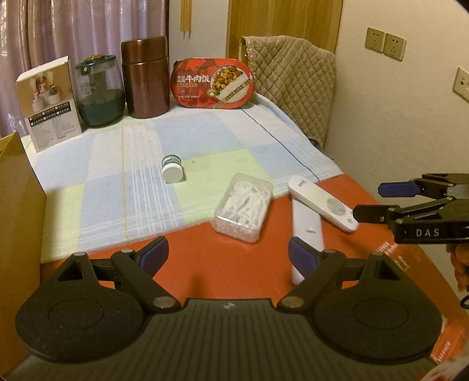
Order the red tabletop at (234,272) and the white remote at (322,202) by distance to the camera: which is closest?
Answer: red tabletop
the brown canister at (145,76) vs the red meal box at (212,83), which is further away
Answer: red meal box
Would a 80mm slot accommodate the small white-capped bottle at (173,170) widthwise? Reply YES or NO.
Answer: YES
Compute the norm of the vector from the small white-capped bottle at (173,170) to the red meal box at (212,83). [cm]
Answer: 30.1
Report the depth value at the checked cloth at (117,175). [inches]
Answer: 12.8
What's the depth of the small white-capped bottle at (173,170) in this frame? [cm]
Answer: 31.0
